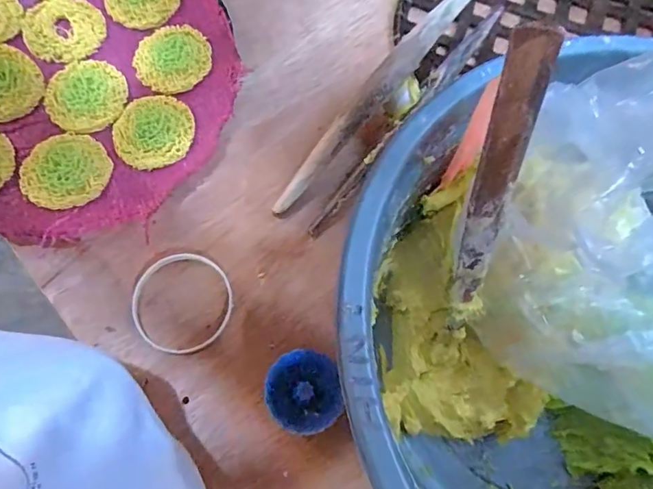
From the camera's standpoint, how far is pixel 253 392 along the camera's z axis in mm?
410

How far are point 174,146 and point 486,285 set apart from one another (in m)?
0.31

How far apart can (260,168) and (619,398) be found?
1.162 feet

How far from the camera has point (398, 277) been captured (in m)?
0.45

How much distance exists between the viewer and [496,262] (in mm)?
353

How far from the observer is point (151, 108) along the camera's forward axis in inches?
17.85

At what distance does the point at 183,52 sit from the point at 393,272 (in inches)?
12.33

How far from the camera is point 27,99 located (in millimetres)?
449

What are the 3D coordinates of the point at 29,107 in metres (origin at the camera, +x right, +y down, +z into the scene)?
(-0.298, -0.137, 0.449)

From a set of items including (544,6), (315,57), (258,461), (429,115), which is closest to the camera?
(429,115)

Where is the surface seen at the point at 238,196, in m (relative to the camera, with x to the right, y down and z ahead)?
(-0.089, -0.048, 0.461)

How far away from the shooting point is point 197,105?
47.0cm

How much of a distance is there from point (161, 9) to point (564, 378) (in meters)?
0.52

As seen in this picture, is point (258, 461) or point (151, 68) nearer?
point (258, 461)

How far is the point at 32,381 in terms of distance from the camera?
0.26 m

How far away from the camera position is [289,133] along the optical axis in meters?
0.49

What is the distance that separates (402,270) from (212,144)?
226 millimetres

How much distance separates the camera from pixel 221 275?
1.417 ft

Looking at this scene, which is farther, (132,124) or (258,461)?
(132,124)

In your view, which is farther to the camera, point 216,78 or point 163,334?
point 216,78

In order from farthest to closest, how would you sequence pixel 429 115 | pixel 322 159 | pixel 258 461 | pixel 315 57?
pixel 315 57, pixel 322 159, pixel 258 461, pixel 429 115

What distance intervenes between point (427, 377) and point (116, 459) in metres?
0.25

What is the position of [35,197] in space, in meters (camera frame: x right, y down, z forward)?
(-0.272, -0.044, 0.418)
